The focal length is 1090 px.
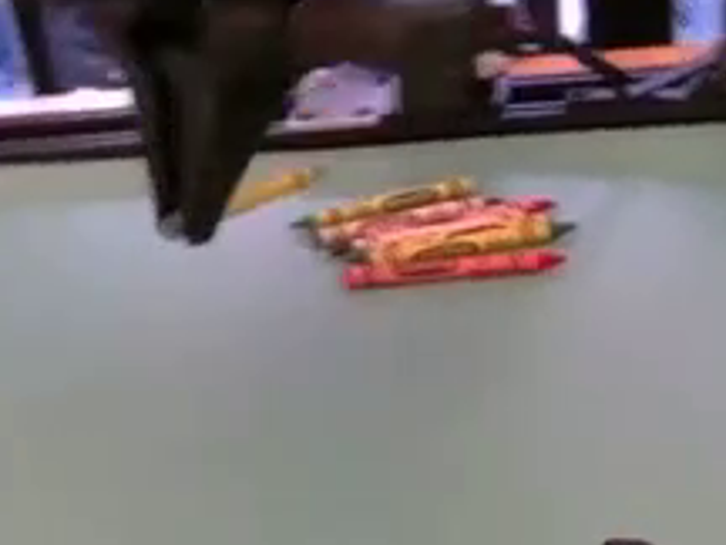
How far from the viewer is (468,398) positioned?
1.224 ft

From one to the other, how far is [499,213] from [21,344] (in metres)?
0.213

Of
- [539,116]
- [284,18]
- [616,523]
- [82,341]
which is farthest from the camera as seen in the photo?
[539,116]

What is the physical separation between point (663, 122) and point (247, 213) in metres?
0.221

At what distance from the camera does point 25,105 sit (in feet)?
2.415

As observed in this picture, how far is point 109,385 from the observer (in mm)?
409

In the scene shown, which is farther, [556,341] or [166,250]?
[166,250]

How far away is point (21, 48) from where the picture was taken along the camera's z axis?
221.5 cm

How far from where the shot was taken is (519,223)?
48.1 centimetres

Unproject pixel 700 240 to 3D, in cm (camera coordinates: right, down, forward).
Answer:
(14.1, -1.2, 46.2)

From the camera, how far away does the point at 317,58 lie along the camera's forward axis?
0.330 m

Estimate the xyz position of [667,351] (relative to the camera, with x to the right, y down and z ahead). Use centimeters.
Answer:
(10.7, 2.9, 38.6)

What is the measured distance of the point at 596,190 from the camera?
1.700 feet

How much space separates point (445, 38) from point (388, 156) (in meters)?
0.283

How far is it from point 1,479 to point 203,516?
7.9 cm

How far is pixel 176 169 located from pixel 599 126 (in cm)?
28.9

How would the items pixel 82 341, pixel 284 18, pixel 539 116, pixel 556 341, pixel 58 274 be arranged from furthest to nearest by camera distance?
pixel 539 116
pixel 58 274
pixel 82 341
pixel 556 341
pixel 284 18

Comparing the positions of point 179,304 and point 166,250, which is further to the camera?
point 166,250

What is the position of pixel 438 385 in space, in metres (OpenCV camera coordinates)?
(0.026, 0.040, 0.382)

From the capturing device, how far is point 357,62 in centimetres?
32.0

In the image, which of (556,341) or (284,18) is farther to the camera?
(556,341)

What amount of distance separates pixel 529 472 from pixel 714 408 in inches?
2.65

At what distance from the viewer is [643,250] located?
0.459 m
